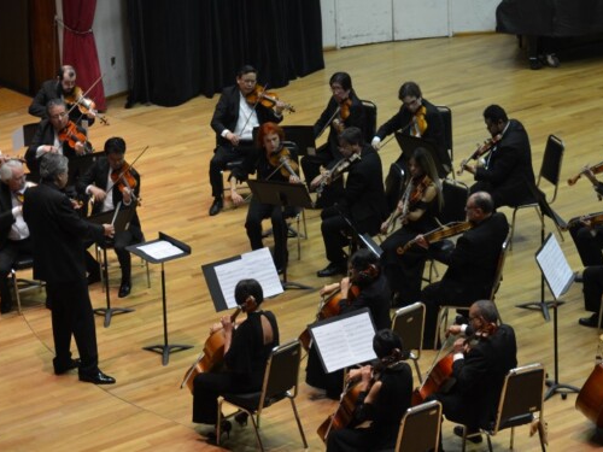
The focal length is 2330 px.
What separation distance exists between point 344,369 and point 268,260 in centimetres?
79

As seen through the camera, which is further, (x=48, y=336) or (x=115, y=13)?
(x=115, y=13)

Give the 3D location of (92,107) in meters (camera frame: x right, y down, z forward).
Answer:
(-1.76, -0.99, 19.63)

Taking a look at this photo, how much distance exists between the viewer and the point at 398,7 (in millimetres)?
28533

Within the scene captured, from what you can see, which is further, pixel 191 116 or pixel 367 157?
pixel 191 116

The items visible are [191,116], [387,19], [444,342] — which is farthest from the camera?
[387,19]

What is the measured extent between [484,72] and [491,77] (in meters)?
0.37

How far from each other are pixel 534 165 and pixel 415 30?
8.55 meters

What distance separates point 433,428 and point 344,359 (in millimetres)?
902

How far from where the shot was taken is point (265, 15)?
1006 inches

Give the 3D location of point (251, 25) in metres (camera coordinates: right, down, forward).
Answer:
(-0.55, -2.19, 25.49)

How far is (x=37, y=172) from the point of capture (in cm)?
1855

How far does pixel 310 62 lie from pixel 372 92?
6.06 feet

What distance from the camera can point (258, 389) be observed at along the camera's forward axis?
12.9 m

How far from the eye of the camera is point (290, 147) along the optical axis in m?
18.1

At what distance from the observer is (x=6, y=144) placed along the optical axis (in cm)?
2266

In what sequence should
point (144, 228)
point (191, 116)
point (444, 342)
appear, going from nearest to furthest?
point (444, 342), point (144, 228), point (191, 116)

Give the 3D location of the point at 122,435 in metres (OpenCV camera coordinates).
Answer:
(-1.05, 1.23, 13.67)

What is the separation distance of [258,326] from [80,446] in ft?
4.92

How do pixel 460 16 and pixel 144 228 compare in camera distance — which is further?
pixel 460 16

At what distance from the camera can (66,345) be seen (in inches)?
590

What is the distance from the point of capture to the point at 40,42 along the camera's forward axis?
24684 mm

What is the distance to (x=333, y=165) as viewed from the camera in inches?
691
